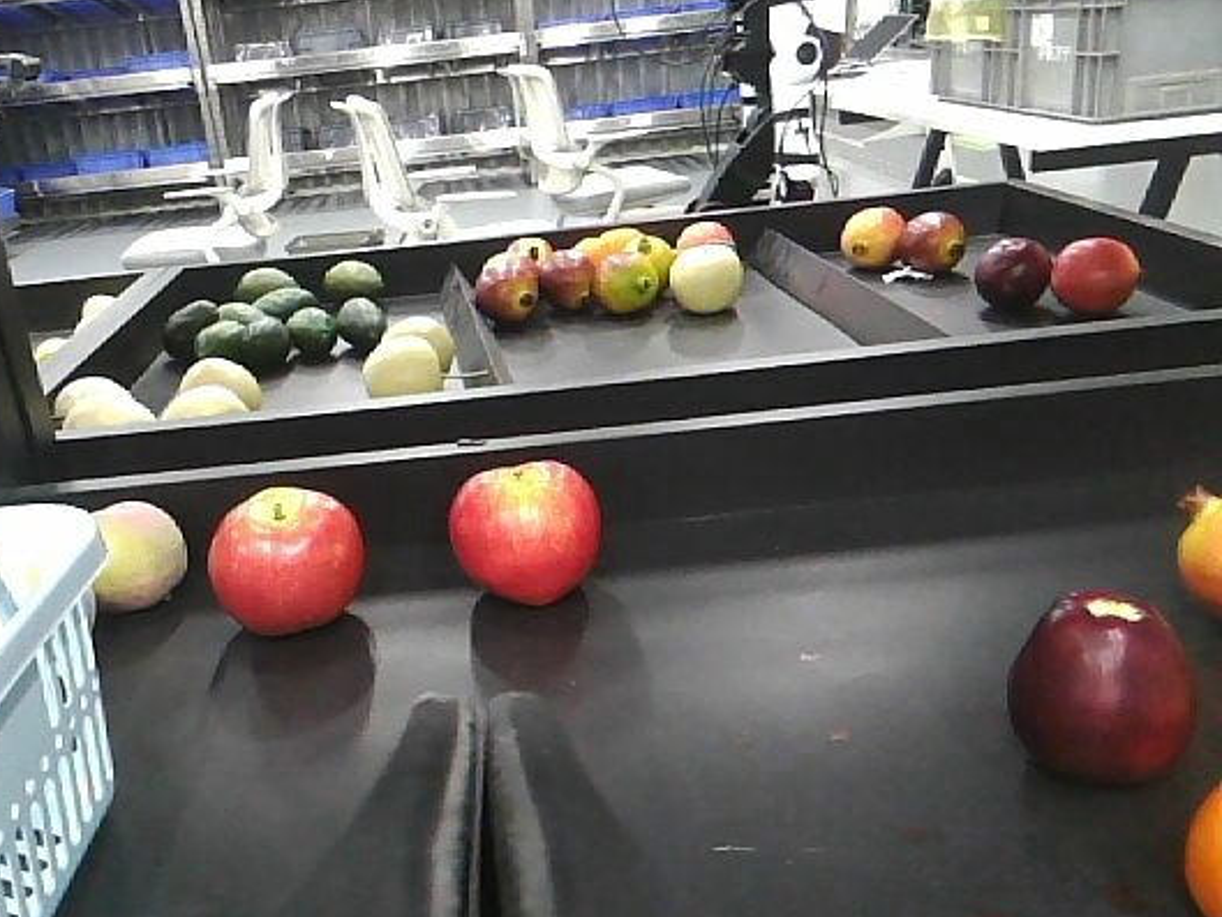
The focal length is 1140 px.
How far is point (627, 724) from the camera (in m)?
0.610
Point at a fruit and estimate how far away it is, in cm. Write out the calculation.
Location: (1100, 687)
Edges: (1101, 592), (1101, 781)
Span in the image = 781 - 592 = 189 px
True span ≈ 8.3 cm
Depth = focal length · true span / span in the image = 1140 · 8.3 / 189 = 50.1 cm
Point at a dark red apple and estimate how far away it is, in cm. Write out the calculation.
Location: (1015, 271)
Edges: (1012, 236), (1012, 310)
Span in the image = 310 - 236 = 74 px
True span ≈ 7.7 cm
Depth = focal length · true span / span in the image = 1140 · 7.7 / 74 = 118.6 cm
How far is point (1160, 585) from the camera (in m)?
0.686
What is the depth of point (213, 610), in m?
0.787
